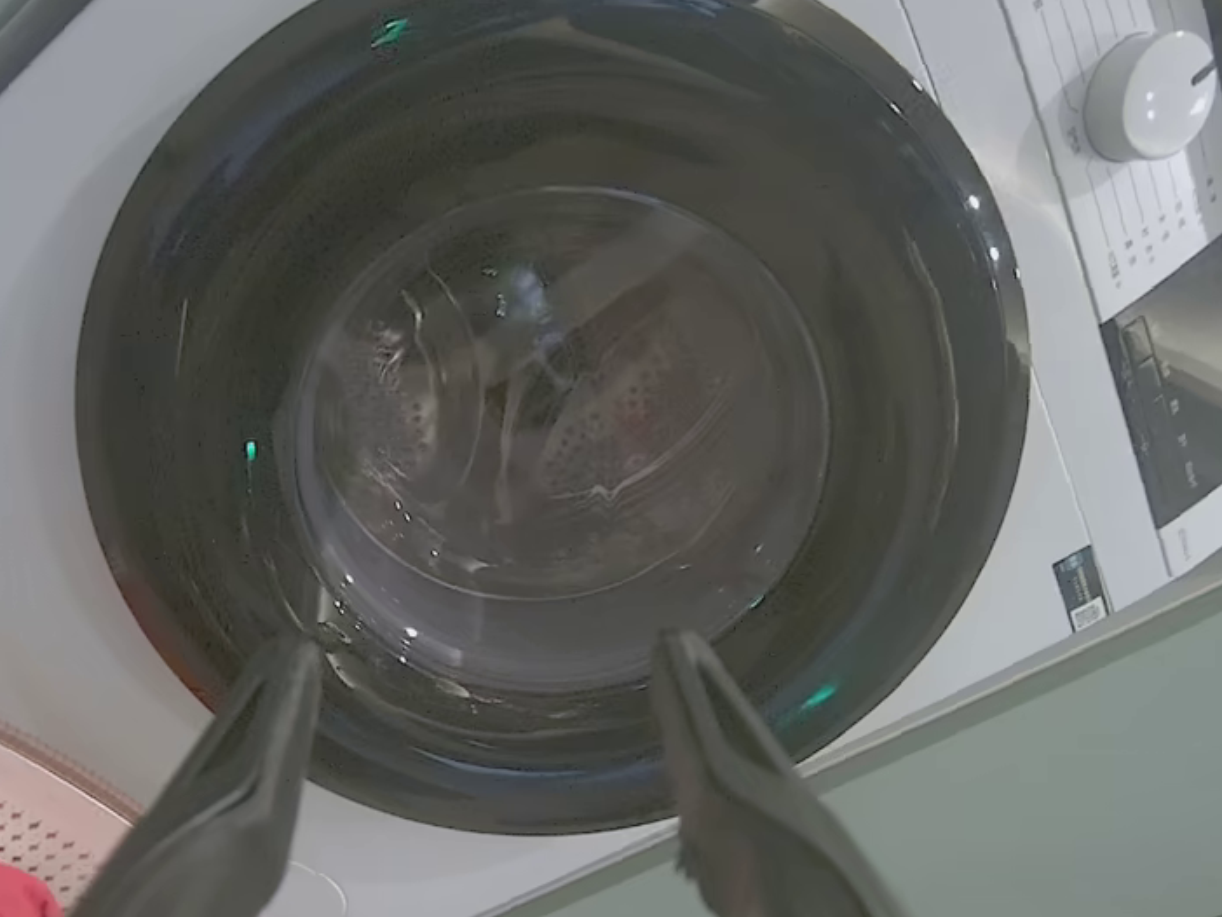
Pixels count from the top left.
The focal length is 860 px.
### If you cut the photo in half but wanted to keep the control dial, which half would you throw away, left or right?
left

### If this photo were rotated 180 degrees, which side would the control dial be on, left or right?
left

